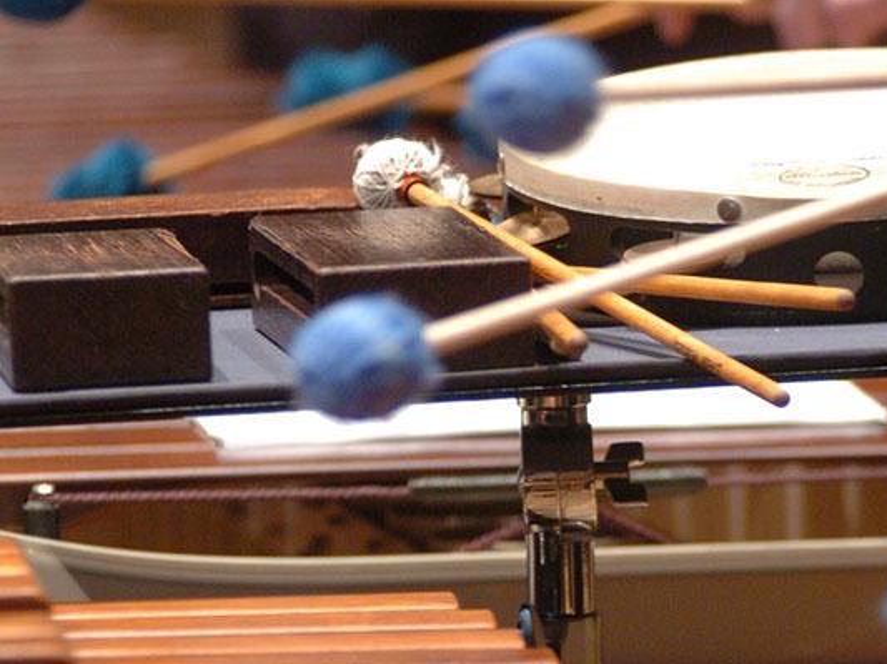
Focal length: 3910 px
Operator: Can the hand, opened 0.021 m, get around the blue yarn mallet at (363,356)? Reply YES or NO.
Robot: NO
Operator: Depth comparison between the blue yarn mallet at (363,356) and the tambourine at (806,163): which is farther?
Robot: tambourine
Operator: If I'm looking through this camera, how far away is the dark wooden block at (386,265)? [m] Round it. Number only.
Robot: 1.5
